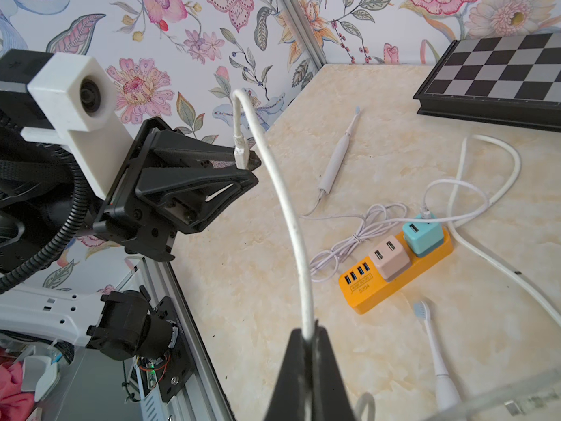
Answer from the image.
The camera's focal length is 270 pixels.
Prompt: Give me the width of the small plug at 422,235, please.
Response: 1.9 inches.

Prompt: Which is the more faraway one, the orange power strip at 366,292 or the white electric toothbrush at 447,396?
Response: The orange power strip.

